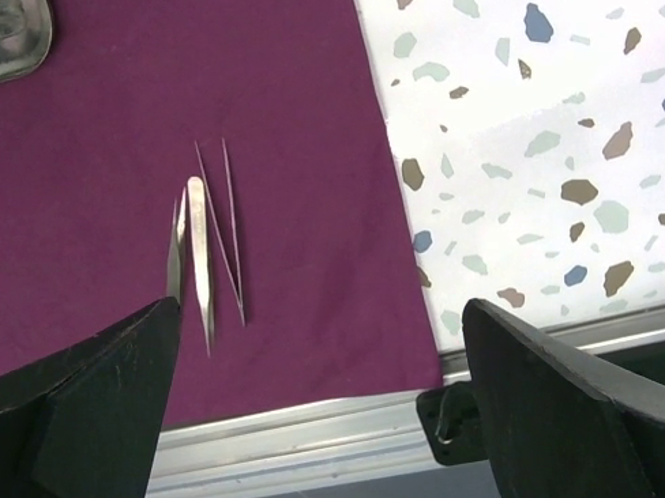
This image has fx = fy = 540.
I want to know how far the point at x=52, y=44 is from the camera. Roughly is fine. 30 cm
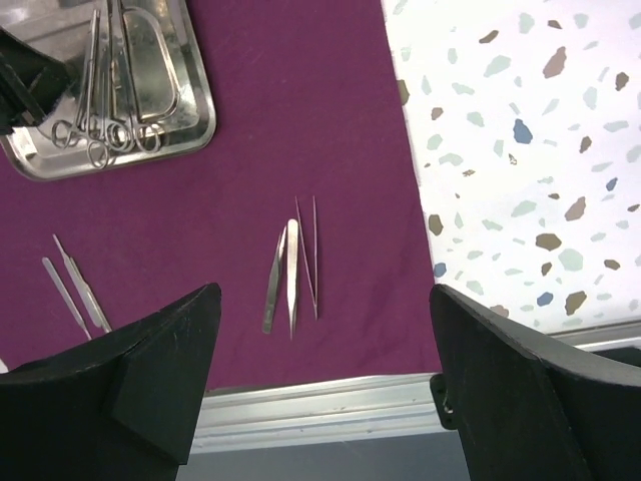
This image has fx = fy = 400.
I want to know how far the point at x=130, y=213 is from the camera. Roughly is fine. 42 cm
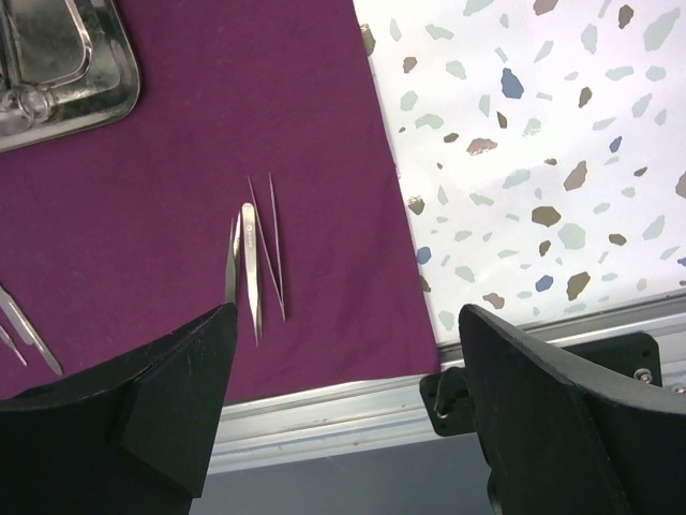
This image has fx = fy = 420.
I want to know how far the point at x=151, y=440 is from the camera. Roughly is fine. 9 cm
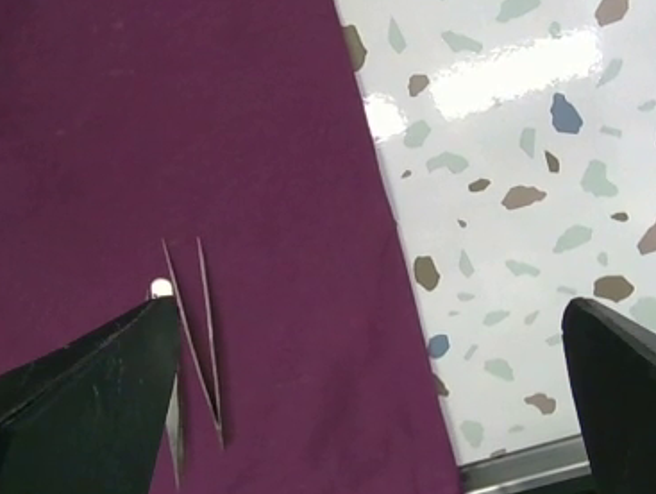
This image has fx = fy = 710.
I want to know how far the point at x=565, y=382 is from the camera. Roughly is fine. 39 cm
